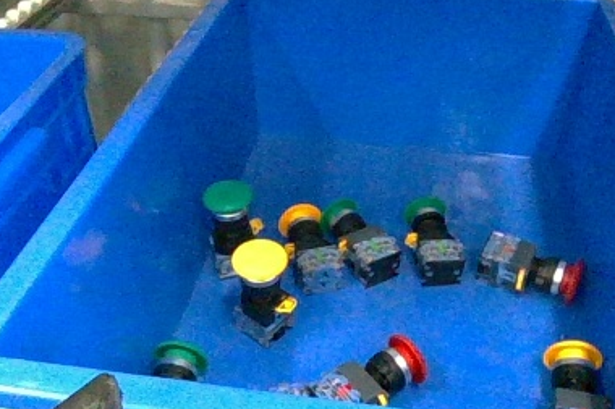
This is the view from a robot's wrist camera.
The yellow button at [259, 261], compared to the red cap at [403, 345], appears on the left side in the image.
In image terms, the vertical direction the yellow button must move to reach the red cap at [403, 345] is down.
